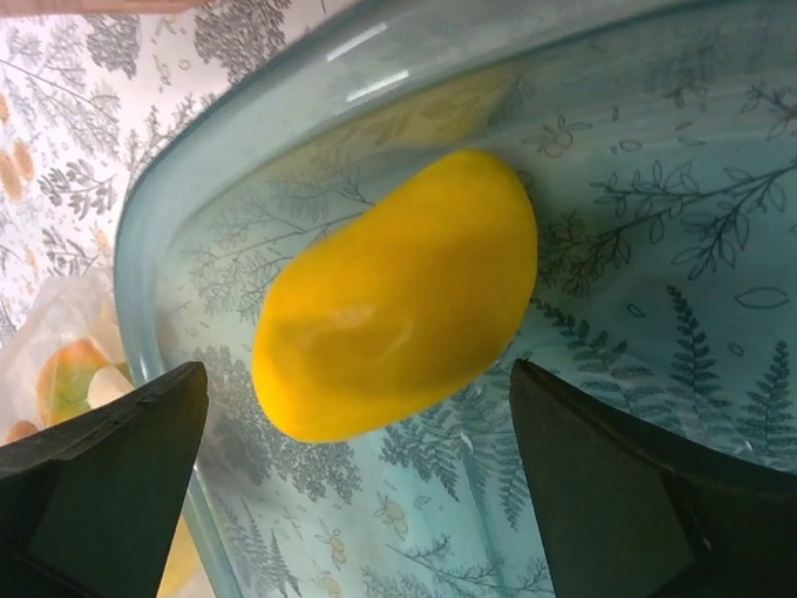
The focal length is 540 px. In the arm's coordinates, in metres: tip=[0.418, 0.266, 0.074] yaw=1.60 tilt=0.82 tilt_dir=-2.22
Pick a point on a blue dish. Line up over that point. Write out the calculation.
Blue dish: pixel (639, 94)
Where the gripper would land: (358, 375)
Gap right in the picture: about 0.044 m
Gap up in the picture: about 0.073 m
Picture right, in the arm's axes = (cos(yaw), sin(yaw)) = (cos(1.60), sin(1.60)) = (-0.029, 1.000)
Picture up, in the arm's axes = (-sin(yaw), cos(yaw)) = (-1.000, -0.029)
Move = gap right * picture right + gap up * picture up = 0.044 * (-0.029, 1.000) + 0.073 * (-1.000, -0.029) = (-0.074, 0.042) m
Target = tip + move = (0.418, 0.266) + (-0.074, 0.042) = (0.344, 0.308) m
Distance to move = sqrt((-0.074)^2 + 0.042^2) = 0.085 m
Lined up before the move (within 0.02 m)? 0.085 >= 0.02, so no
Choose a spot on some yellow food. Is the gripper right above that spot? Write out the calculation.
Yellow food: pixel (397, 307)
Where the gripper would land: (358, 375)
Gap right in the picture: about 0.010 m
Gap up in the picture: about 0.023 m
Picture right, in the arm's axes = (cos(yaw), sin(yaw)) = (cos(1.60), sin(1.60)) = (-0.029, 1.000)
Picture up, in the arm's axes = (-sin(yaw), cos(yaw)) = (-1.000, -0.029)
Move = gap right * picture right + gap up * picture up = 0.010 * (-0.029, 1.000) + 0.023 * (-1.000, -0.029) = (-0.023, 0.009) m
Target = tip + move = (0.418, 0.266) + (-0.023, 0.009) = (0.395, 0.275) m
Distance to move = sqrt((-0.023)^2 + 0.009^2) = 0.025 m
Lined up (within 0.02 m)? 0.025 >= 0.02, so no
